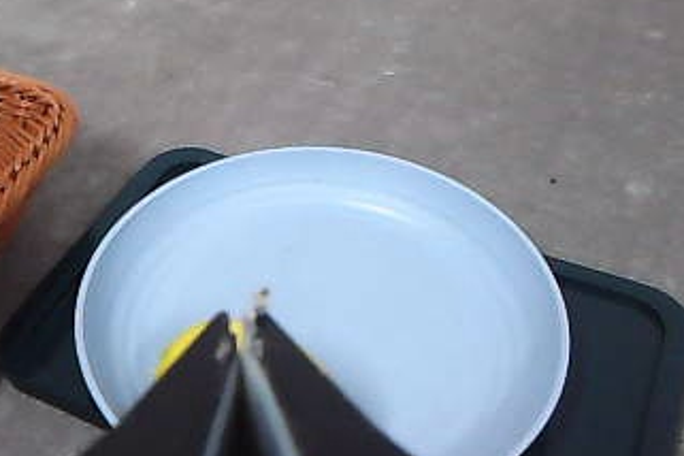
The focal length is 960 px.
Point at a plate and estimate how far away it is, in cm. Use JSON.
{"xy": [410, 288], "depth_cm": 42.7}
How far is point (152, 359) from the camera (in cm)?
40.1
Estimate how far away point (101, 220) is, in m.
0.478
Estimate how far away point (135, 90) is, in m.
0.565
